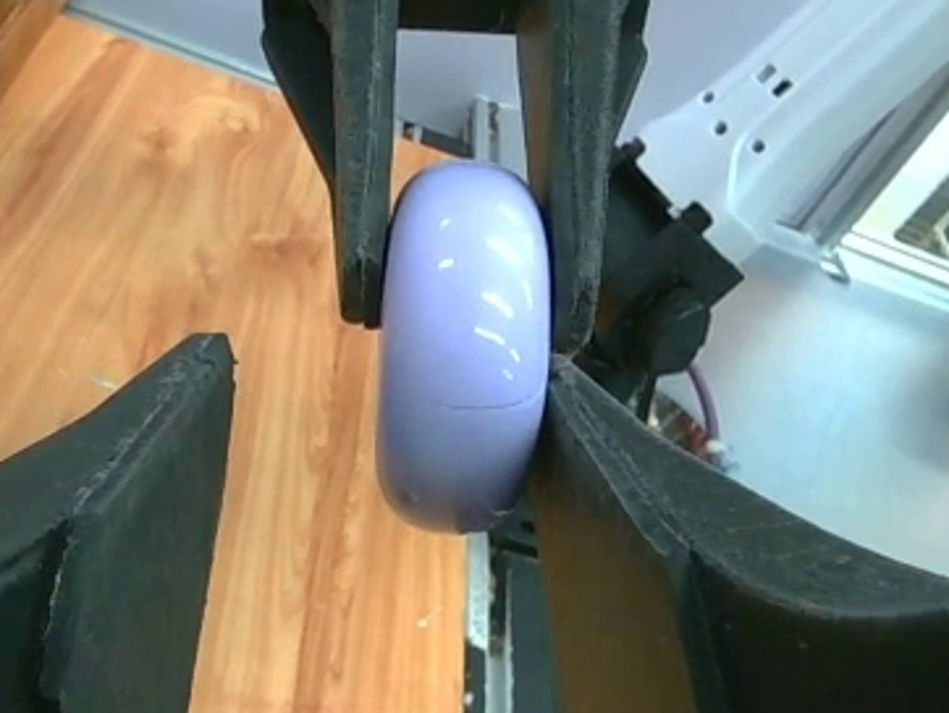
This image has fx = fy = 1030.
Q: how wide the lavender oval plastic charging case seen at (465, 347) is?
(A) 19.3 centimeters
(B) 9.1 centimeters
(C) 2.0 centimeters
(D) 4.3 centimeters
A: (C)
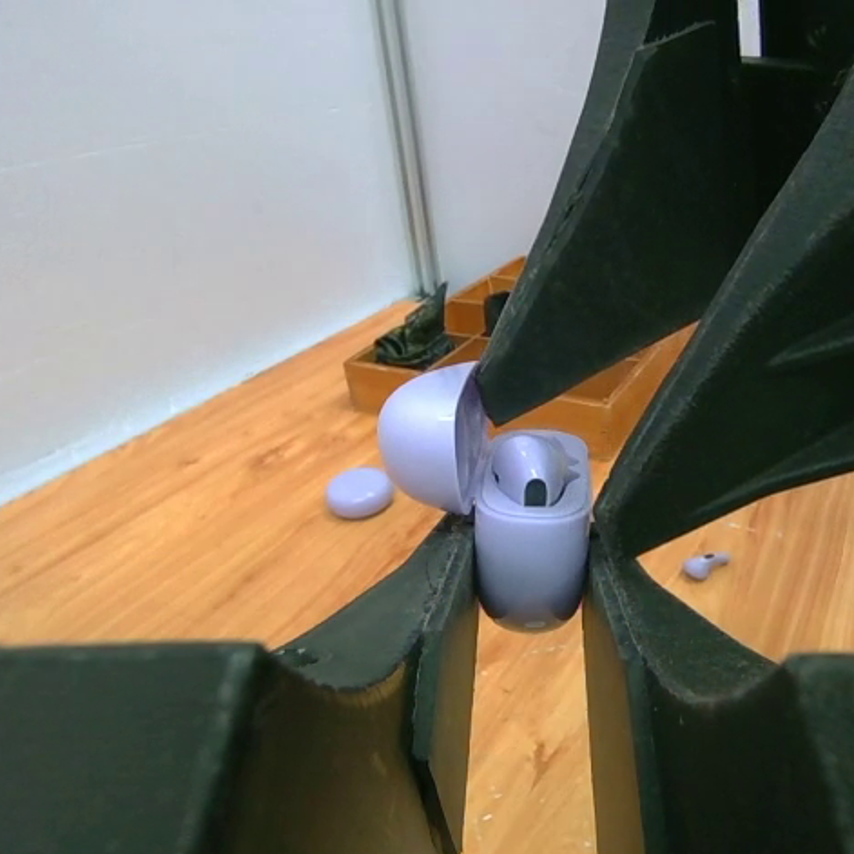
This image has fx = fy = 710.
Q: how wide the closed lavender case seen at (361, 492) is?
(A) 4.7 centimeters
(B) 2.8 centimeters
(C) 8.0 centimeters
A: (A)
